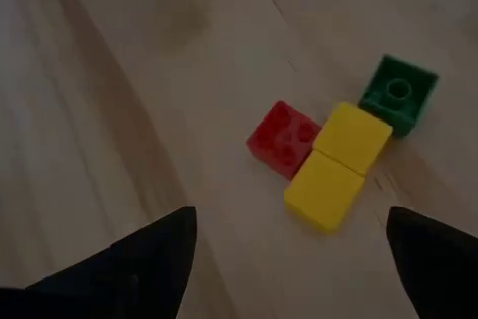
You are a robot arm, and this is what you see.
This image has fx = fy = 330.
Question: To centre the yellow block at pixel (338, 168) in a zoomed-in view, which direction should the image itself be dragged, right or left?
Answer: Left

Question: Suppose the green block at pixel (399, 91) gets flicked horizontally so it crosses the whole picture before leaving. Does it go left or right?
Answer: Left

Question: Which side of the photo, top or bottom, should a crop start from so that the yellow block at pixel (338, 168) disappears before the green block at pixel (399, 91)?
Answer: Bottom

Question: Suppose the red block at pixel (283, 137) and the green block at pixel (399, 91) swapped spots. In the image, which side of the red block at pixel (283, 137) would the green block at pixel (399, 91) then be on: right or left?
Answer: Left

